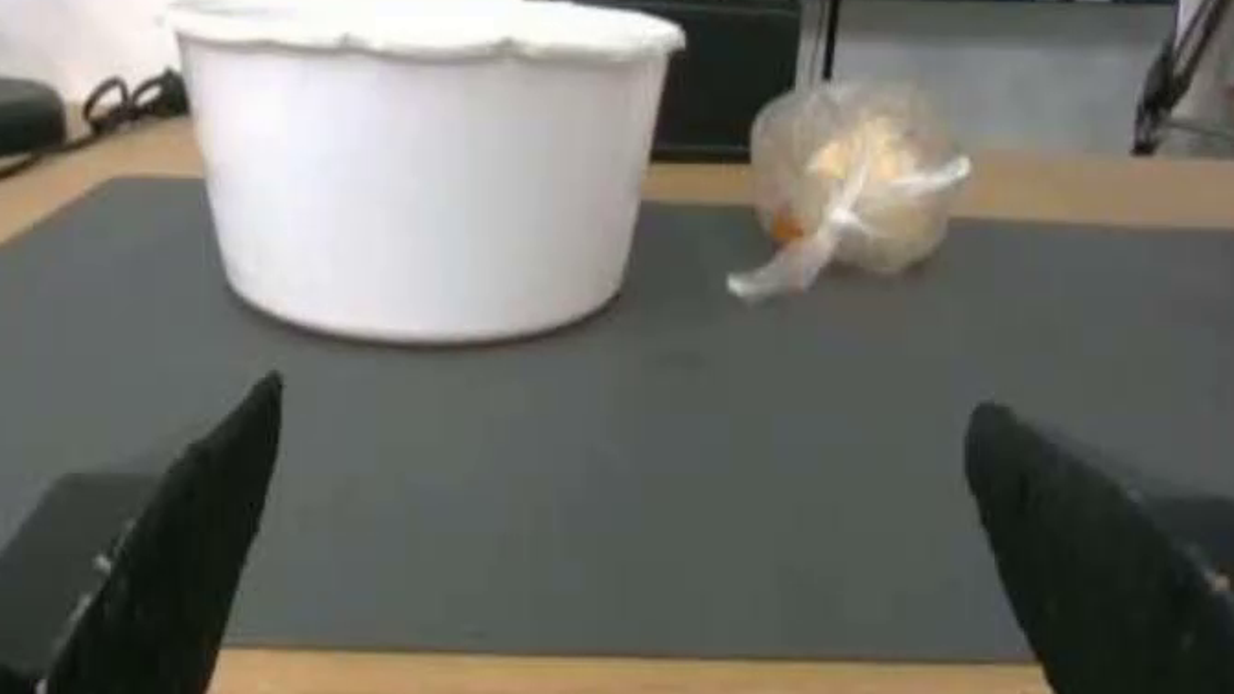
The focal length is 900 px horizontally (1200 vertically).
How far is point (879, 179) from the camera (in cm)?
46.4
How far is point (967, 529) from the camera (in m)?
0.286
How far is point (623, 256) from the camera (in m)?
0.424
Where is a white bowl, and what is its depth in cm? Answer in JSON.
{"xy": [426, 173], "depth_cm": 34.5}
